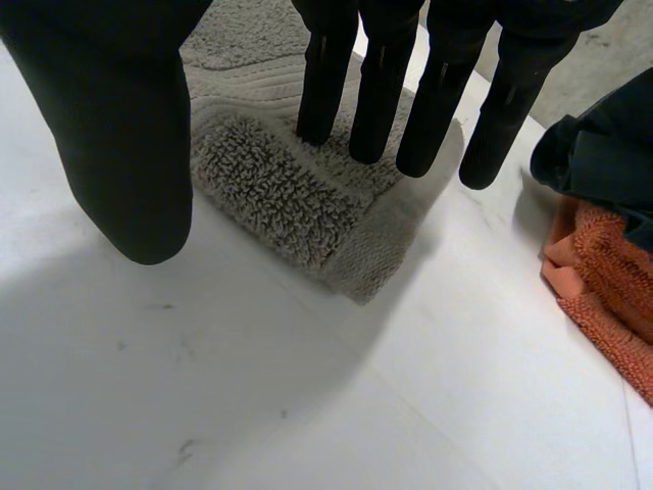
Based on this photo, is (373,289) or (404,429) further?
(373,289)

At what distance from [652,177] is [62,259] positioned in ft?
0.754

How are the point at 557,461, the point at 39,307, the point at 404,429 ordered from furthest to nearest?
1. the point at 557,461
2. the point at 404,429
3. the point at 39,307

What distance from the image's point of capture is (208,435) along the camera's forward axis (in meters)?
0.089

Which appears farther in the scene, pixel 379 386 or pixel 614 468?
pixel 614 468

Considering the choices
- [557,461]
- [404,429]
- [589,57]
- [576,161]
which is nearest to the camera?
[404,429]

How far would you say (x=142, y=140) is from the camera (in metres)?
0.067

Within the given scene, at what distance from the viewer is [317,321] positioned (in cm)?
12.4

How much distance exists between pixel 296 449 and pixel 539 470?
0.292 feet

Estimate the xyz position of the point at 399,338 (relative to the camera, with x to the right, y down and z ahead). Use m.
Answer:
(0.026, 0.033, 0.137)

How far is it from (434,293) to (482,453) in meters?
0.060

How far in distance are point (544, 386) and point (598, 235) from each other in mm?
90

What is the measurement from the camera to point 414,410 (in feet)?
0.398

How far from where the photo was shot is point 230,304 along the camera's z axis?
0.112 m

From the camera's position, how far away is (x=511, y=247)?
0.228 meters

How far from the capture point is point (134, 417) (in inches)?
3.30

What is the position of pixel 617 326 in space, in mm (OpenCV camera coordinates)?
(147, 42, 199)

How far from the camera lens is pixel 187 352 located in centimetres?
9.8

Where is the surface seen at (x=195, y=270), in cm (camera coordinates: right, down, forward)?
(-3.6, 0.8, 11.4)

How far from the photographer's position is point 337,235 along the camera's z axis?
5.41 inches

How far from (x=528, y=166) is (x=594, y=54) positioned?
0.861 feet

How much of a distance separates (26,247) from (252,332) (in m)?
0.059
